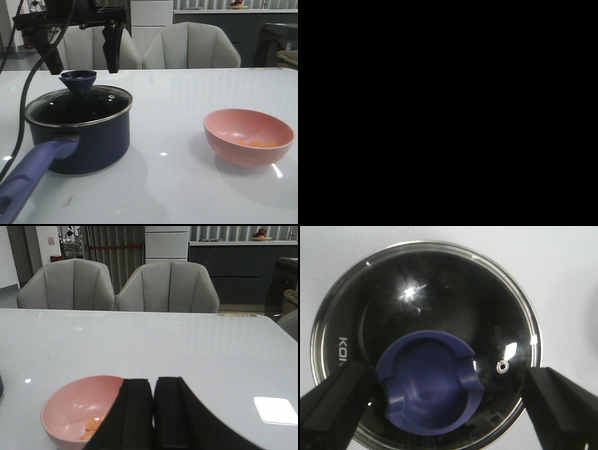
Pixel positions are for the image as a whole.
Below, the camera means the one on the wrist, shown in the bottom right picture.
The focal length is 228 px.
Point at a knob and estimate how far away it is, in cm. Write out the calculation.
Location: (427, 382)
Edges: (419, 331), (442, 434)
Size in pixels = √((442 - 419)² + (434 - 331)²) = 106 px
True size ≈ 5.9 cm
Distance = focal length · true size / size in pixels = 228 · 5.9 / 106 = 12.7 cm
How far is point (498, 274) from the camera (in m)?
0.17
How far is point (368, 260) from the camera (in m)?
0.15
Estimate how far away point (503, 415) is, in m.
0.19
